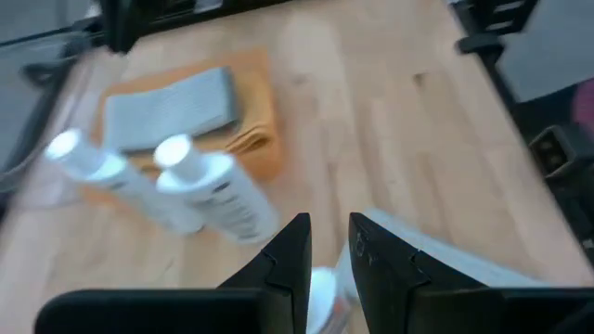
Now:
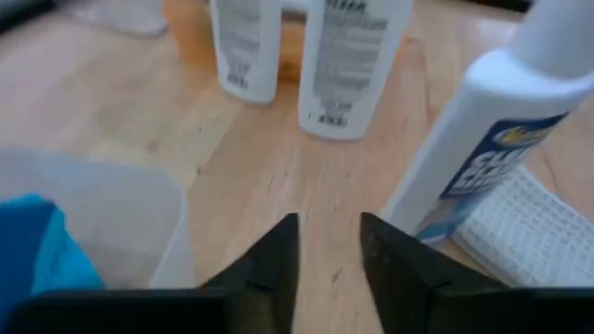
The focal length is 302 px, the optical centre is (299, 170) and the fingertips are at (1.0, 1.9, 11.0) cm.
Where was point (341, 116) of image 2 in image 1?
[250, 233]
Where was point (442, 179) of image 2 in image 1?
out of view
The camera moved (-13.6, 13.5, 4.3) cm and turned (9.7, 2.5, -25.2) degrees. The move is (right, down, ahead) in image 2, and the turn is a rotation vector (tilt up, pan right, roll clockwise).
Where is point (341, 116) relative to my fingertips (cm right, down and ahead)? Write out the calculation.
In image 1: (250, 233)
Lens distortion: small
Corrected for the turn = (250, 233) rotated by (-9.7, -2.5, 25.2) degrees = (199, 256)
Parallax in x = 199 - 341 = -142 px
Pixels from centre = 199 - 299 = -100 px
Depth = (focal length · move right - pixels from centre · move ahead) / parallax = (302 · (-13.6) - (-100) · 4.3) / (-142) = (-4107.2 - (-430)) / (-142) = -3677.2 / (-142) = 25.9 cm
Right of the camera = (x - centre x) · depth / focal length = (341 - 299) · 25.9 / 302 = 3.6 cm
Down from the camera = (y - centre y) · depth / focal length = (116 - 170) · 25.9 / 302 = -4.6 cm
Offset = (right, down, depth) - fingertips = (3.6, -4.6, 25.9) - (1.0, 1.9, 11.0) = (2.6, -6.5, 14.9) cm
Between the fingers? no
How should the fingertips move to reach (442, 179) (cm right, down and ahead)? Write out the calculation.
In image 1: out of view, so can't triangulate
Depth ≈ 13.2 cm
Right of the camera = (x - centre x) · depth / focal length = (442 - 299) · 13.2 / 302 = 6.3 cm
Down from the camera = (y - centre y) · depth / focal length = (179 - 170) · 13.2 / 302 = 0.4 cm
Offset = (right, down, depth) - fingertips = (6.3, 0.4, 13.2) - (1.0, 1.9, 11.0) = (5.3, -1.5, 2.2) cm
Between the fingers? no
